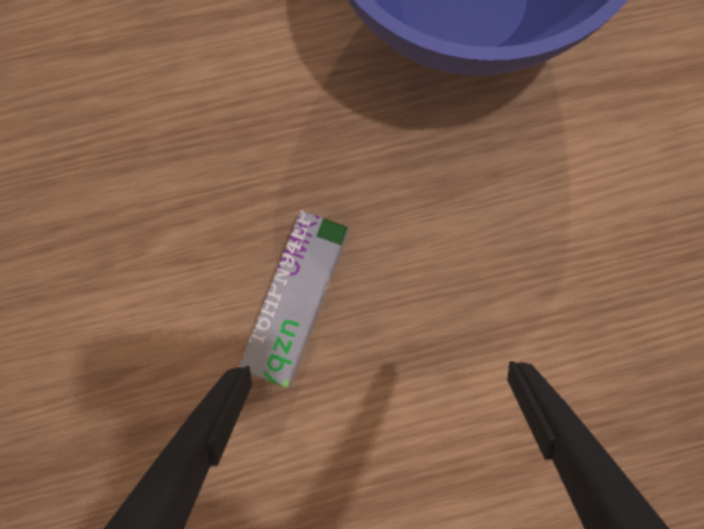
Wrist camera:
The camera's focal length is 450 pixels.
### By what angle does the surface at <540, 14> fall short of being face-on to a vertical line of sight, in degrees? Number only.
47

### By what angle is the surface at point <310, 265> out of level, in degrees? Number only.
0

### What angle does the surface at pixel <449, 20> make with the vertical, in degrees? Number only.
90

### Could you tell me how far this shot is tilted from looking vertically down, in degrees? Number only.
10

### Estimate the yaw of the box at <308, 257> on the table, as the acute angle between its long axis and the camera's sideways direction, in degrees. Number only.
69

